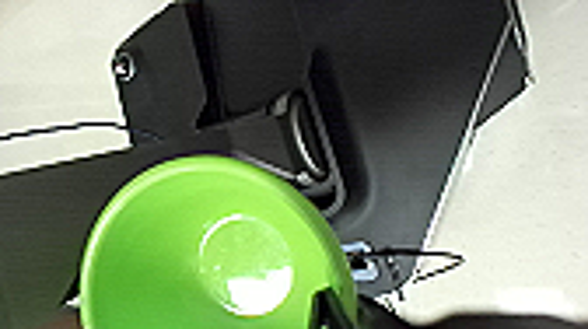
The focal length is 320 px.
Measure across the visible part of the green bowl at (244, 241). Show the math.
Actual size ≈ 11.8 cm
Edges: (89, 241), (337, 241)
Apparent size = 337 − 89 = 248 px
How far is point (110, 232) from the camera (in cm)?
15.4
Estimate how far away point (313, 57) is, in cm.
42.0
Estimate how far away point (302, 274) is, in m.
0.16
